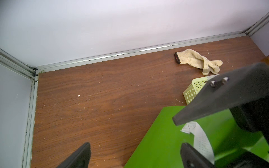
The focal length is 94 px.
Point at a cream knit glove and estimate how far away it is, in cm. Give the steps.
Position in the image: (199, 61)
Edge pixels: (174, 53), (219, 70)
Size in pixels = √((219 − 174)² + (70 − 53)²) = 48 px
Physical size ≈ 21.7 cm
Distance = focal length × physical size ÷ size in pixels = 94 × 21.7 ÷ 48 = 42.5 cm
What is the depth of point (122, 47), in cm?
46.0
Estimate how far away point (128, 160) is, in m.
0.30
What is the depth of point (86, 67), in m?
0.43
